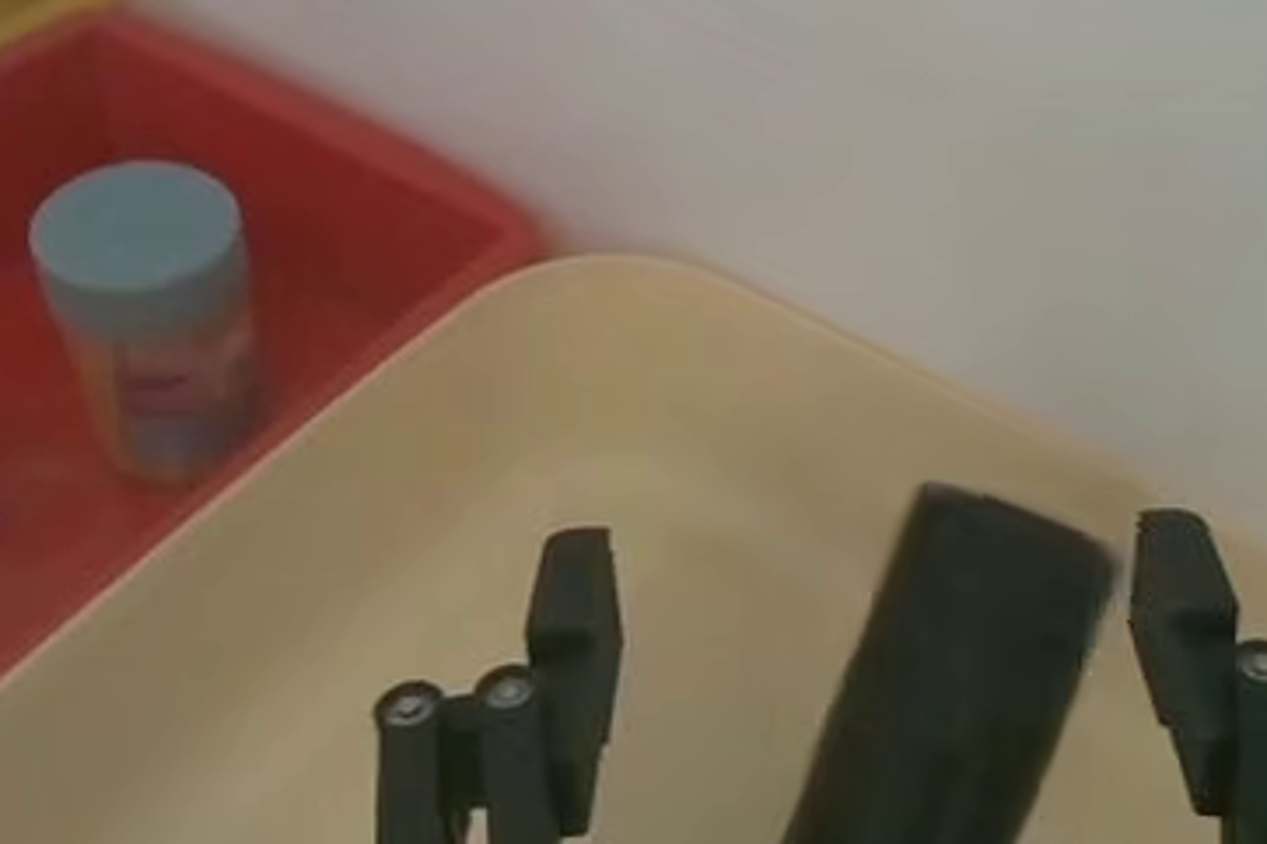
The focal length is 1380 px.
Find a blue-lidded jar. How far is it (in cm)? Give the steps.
Location: (134, 243)
Edges: (72, 346), (246, 293)
Apparent span = √((246 − 72)² + (346 − 293)²) = 182 px
Real span ≈ 4.3 cm
Distance from the camera = focal length × real span / apparent span = 1380 × 4.3 / 182 = 32.6 cm
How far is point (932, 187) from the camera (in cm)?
33.7
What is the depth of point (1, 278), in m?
0.42
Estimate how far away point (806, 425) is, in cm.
38.0
